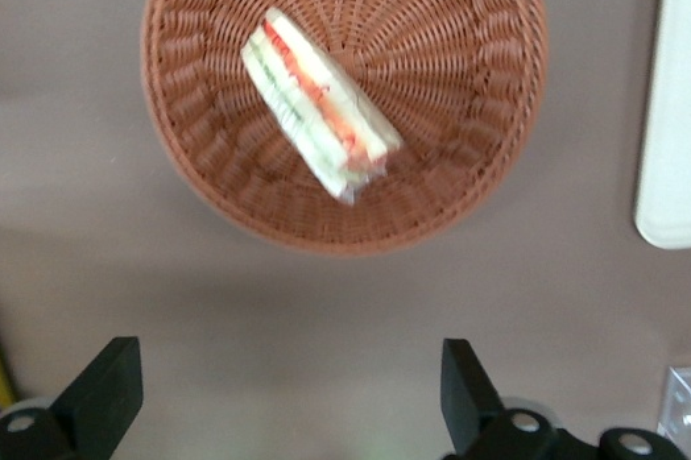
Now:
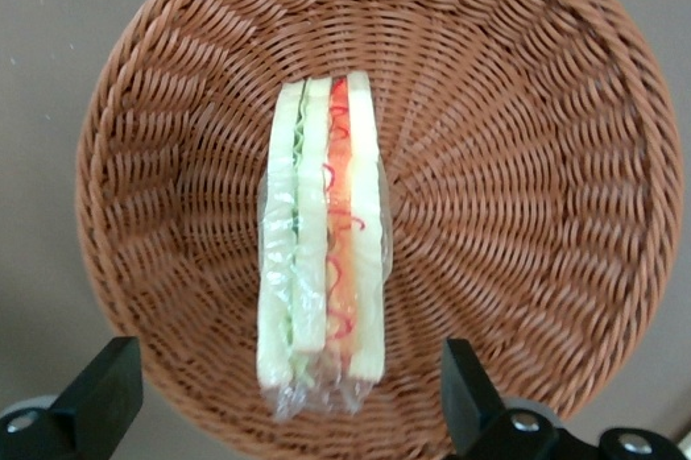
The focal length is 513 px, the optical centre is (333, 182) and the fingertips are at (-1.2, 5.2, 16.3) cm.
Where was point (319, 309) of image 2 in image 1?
[336, 143]
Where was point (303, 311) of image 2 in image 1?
[330, 150]
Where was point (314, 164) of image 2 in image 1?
[284, 78]
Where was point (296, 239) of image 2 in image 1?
[301, 121]
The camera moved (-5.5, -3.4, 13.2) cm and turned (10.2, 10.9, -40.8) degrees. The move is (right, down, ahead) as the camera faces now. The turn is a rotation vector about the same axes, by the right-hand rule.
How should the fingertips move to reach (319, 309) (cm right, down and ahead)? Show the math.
Match in image 1: (336, 143)
Lens distortion: small
Corrected for the turn = (336, 143) rotated by (-10.2, -10.9, 40.8) degrees = (239, 205)
Parallax in y = 205 - 309 = -104 px
Pixels from centre = 205 - 182 = 23 px
Depth = (focal length × move down - pixels from centre × move ahead) / parallax = (513 × (-3.4) - 23 × 13.2) / (-104) = (-1744.2 - 303.6) / (-104) = -2047.8 / (-104) = 19.7 cm
Right of the camera = (x - centre x) × depth / focal length = (319 - 333) × 19.7 / 513 = -0.5 cm
Down from the camera = (y - centre y) × depth / focal length = (309 - 182) × 19.7 / 513 = 4.9 cm
From the fingertips = (right, down, depth) - fingertips = (-0.5, 4.9, 19.7) - (-1.2, 5.2, 16.3) = (0.7, -0.3, 3.4) cm
Is that point where the fingertips would close? no
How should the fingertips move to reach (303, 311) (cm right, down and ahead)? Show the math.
Match in image 1: (330, 150)
Lens distortion: small
Corrected for the turn = (330, 150) rotated by (-10.2, -10.9, 40.8) degrees = (229, 206)
Parallax in y = 206 - 311 = -105 px
Pixels from centre = 206 - 182 = 24 px
Depth = (focal length × move down - pixels from centre × move ahead) / parallax = (513 × (-3.4) - 24 × 13.2) / (-105) = (-1744.2 - 316.8) / (-105) = -2061 / (-105) = 19.6 cm
Right of the camera = (x - centre x) × depth / focal length = (303 - 333) × 19.6 / 513 = -1.1 cm
Down from the camera = (y - centre y) × depth / focal length = (311 - 182) × 19.6 / 513 = 4.9 cm
From the fingertips = (right, down, depth) - fingertips = (-1.1, 4.9, 19.6) - (-1.2, 5.2, 16.3) = (0.1, -0.3, 3.3) cm
Is that point where the fingertips would close? no
